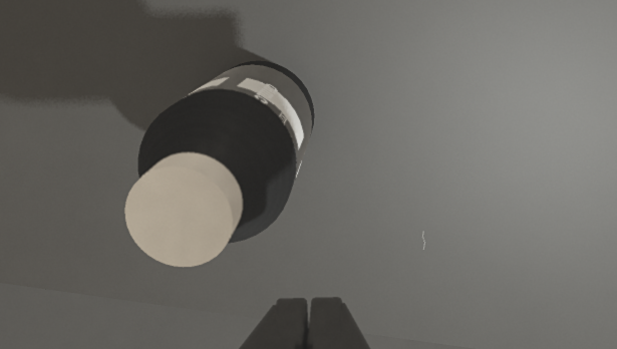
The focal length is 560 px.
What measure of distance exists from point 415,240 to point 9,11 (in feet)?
0.75

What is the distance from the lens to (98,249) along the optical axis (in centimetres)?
31.0

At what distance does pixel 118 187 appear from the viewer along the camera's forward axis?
0.30 m

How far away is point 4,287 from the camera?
32.4cm

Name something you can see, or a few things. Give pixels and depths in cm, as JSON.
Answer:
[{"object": "bottle", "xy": [220, 163], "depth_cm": 16.3}]

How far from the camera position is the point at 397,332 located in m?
0.31

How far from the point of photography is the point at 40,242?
1.022ft

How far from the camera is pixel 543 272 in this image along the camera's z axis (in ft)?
0.95

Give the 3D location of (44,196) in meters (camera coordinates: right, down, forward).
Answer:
(-0.139, 0.011, 0.302)

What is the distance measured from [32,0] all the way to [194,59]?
0.08 meters

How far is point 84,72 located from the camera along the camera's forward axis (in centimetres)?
27.8

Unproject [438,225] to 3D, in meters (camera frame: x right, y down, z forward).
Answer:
(0.068, 0.026, 0.287)

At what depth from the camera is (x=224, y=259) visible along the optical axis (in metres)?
0.30

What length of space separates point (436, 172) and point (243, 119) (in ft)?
0.43
